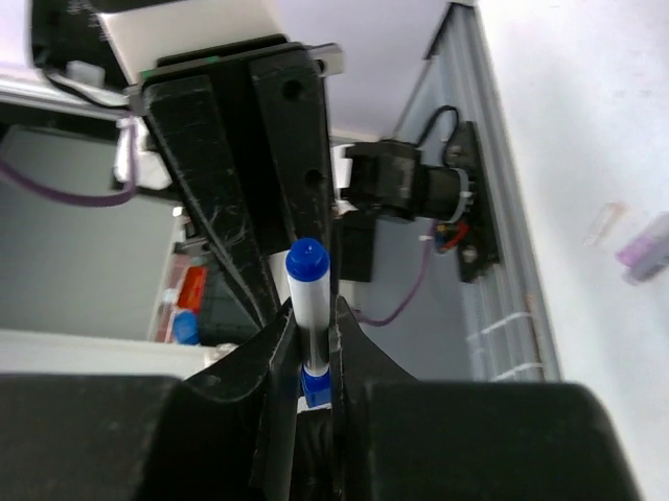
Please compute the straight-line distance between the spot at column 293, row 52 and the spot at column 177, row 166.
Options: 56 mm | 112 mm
56 mm
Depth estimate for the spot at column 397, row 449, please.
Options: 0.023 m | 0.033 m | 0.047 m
0.033 m
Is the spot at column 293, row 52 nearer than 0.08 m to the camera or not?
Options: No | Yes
No
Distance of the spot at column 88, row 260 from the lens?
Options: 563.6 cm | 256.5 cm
256.5 cm
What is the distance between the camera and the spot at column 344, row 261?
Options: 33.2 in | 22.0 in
33.2 in
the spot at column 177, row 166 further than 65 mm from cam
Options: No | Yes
Yes
